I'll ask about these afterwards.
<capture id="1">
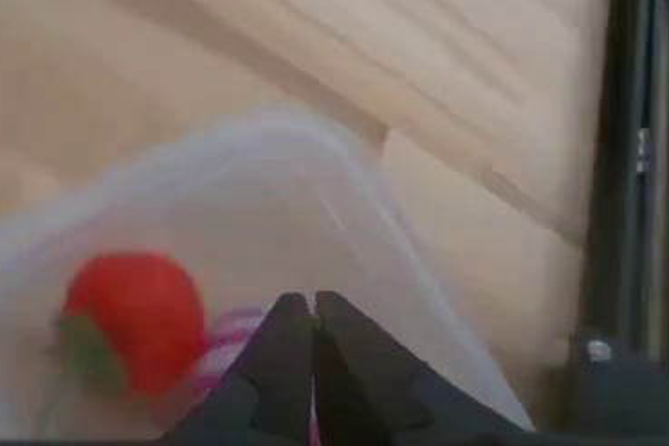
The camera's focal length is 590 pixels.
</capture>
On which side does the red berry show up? left
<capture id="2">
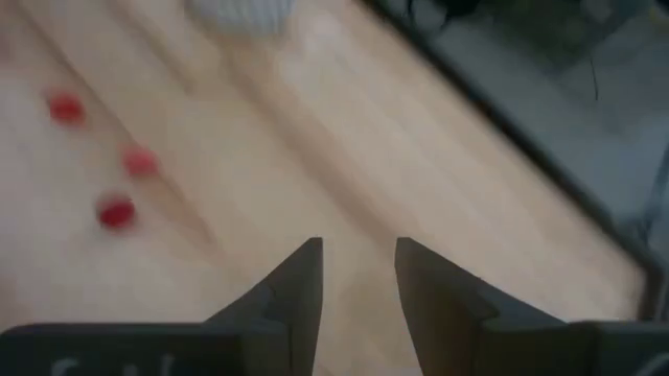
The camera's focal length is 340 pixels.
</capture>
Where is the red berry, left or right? left
